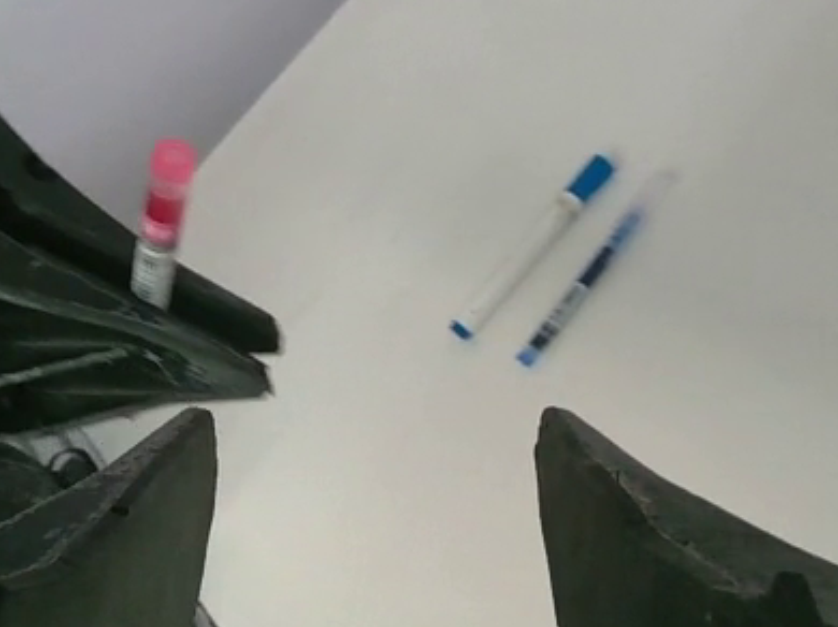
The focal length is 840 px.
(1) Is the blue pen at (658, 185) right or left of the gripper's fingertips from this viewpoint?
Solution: Right
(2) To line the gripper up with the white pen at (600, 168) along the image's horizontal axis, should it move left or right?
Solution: Right
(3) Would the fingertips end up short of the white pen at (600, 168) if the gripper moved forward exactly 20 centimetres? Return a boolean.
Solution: True
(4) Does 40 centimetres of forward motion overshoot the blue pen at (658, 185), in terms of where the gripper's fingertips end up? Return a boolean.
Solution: True
